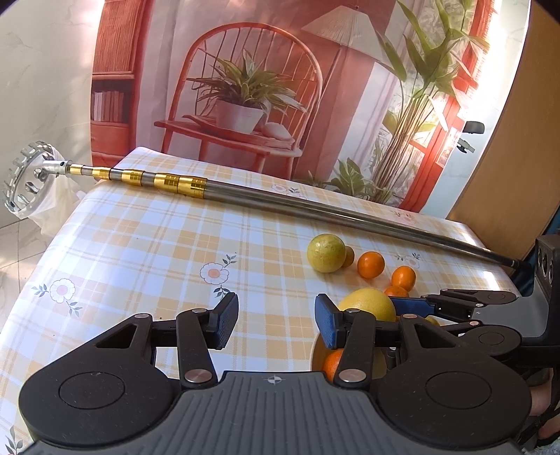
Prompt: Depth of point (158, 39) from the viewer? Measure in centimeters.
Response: ~53.1 cm

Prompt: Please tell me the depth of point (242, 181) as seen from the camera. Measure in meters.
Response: ~0.451 m

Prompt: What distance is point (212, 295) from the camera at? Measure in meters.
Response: ~0.250 m

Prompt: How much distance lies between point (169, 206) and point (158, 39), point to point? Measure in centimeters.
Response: ~58.9 cm

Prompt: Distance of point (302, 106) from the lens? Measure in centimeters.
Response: ~68.6 cm

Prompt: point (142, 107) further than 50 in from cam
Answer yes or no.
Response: no

